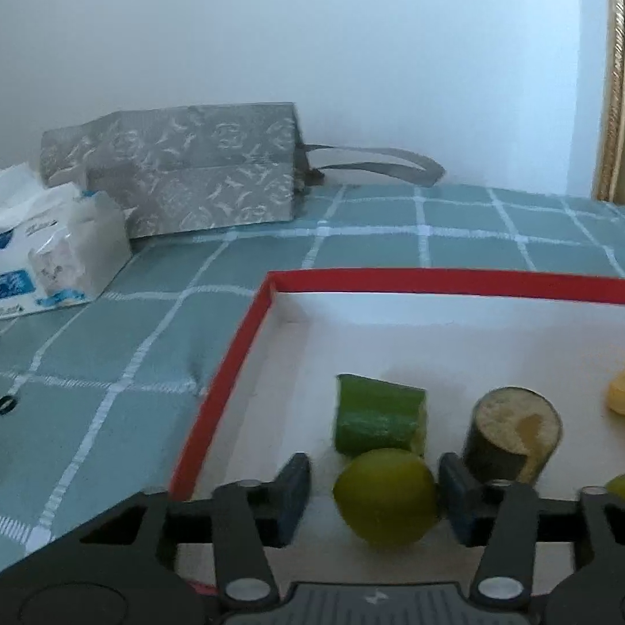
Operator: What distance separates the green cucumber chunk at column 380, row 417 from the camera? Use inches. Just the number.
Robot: 6.2
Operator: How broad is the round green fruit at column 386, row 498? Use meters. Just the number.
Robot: 0.032
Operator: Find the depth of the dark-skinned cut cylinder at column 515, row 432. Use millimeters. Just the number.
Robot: 149
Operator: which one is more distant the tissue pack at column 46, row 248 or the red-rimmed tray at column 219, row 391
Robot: tissue pack
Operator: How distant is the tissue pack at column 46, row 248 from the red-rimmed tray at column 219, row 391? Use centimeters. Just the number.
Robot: 23.0
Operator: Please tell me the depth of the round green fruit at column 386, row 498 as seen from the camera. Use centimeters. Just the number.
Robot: 12.7
